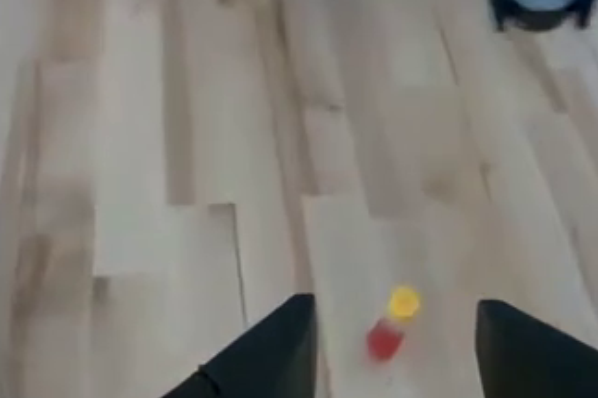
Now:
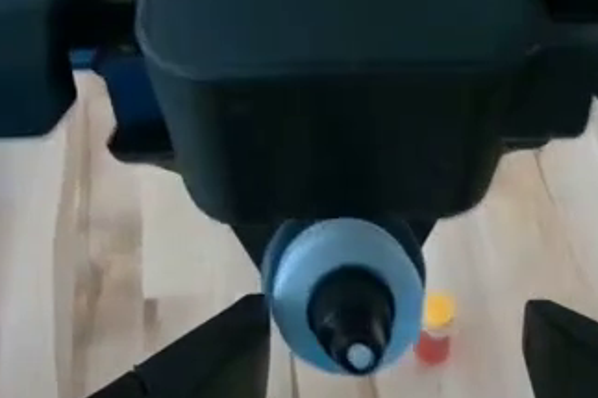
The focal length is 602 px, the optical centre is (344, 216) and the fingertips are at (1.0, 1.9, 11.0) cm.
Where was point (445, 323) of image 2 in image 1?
[407, 318]
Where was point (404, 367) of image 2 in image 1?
[356, 359]
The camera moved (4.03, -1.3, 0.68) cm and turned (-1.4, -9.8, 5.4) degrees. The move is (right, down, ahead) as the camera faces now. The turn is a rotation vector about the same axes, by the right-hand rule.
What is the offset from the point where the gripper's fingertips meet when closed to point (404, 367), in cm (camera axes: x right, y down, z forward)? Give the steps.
In image 1: (356, 359)
Lens distortion: small
Without the rotation = (356, 359) rotated by (1.4, 9.8, -5.4) degrees = (473, 340)
Shift in x = 473 − 404 = 69 px
Pixels from centre = 473 − 344 = 129 px
Depth = (focal length × move right − pixels from centre × move ahead) / shift = (602 × 4.03 − 129 × 0.68) / 69 = (2426.06 − 87.72) / 69 = 2338.34 / 69 = 33.9 cm
Right of the camera = (x − centre x) × depth / focal length = (404 − 344) × 33.9 / 602 = 3.4 cm
Down from the camera = (y − centre y) × depth / focal length = (367 − 216) × 33.9 / 602 = 8.5 cm
Offset = (right, down, depth) − fingertips = (3.4, 8.5, 33.9) − (1.0, 1.9, 11.0) = (2.4, 6.6, 22.9) cm
Is that point where the fingertips would close? no
